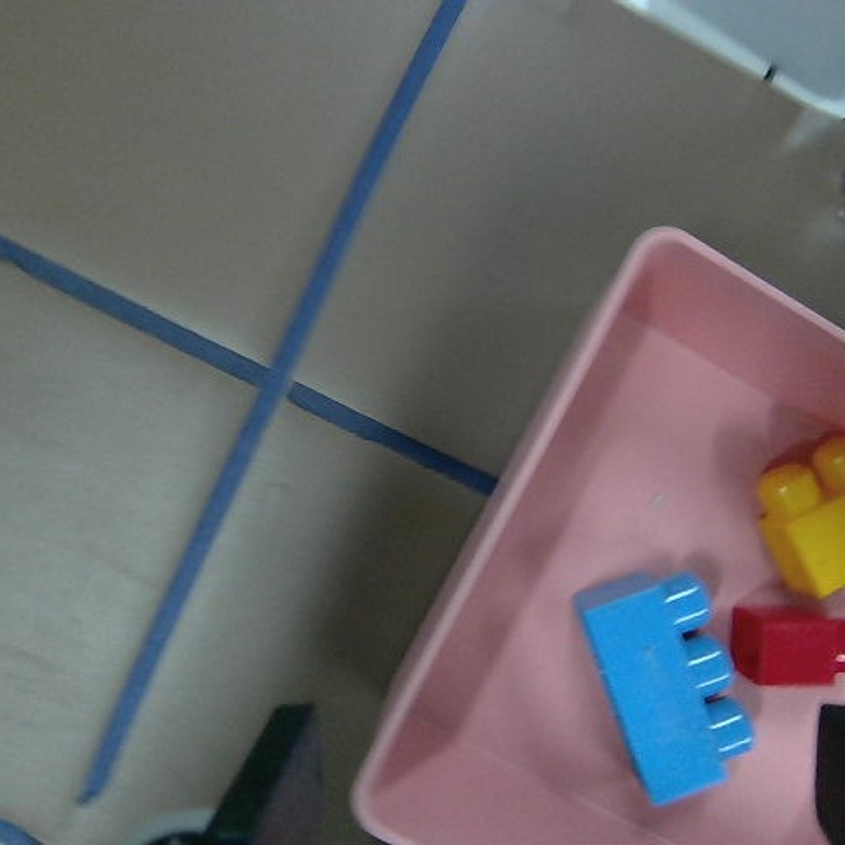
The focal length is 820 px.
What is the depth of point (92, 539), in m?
0.369
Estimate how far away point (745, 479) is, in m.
0.402
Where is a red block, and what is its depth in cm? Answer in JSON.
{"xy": [784, 646], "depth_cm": 37.0}
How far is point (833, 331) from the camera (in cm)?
29.6
